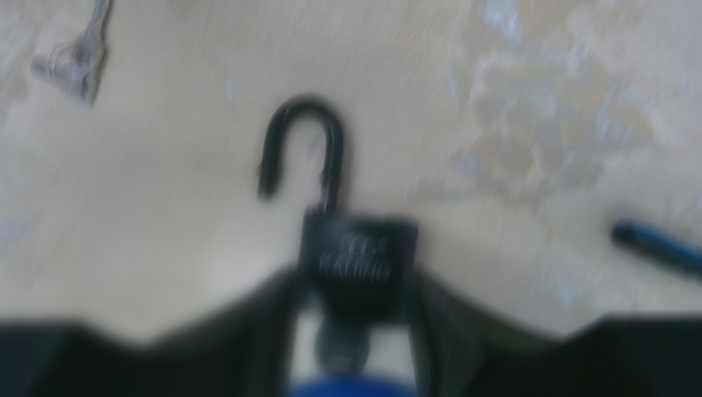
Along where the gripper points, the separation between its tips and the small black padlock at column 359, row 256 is 17 millimeters.
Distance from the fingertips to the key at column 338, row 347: 42 millimeters.
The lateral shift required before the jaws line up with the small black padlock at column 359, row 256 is 4 millimeters to the right.
